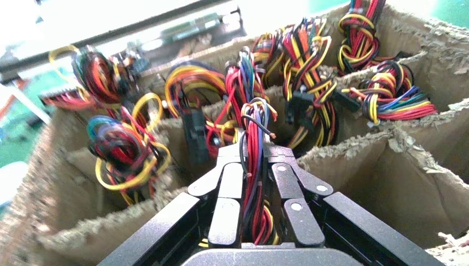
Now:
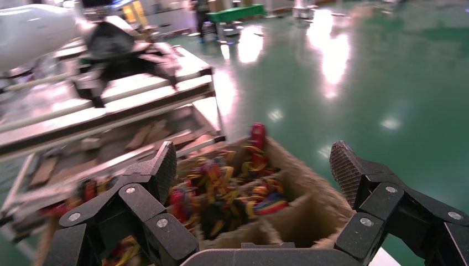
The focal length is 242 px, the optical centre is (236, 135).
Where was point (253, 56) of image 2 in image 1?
out of view
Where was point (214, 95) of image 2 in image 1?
out of view
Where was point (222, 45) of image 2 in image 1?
out of view
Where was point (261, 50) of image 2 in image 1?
out of view
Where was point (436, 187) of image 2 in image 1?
out of view
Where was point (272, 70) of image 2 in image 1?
out of view
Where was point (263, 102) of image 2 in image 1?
hidden
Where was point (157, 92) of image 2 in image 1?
out of view
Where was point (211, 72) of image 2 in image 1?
out of view
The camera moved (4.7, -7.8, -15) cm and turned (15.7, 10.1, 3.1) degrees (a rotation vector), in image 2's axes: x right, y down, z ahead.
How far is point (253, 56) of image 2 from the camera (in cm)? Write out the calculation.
In image 1: out of view, so can't triangulate
Depth ~ 366.5 cm
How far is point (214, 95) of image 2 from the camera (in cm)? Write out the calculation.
In image 1: out of view, so can't triangulate
Depth ~ 114.2 cm
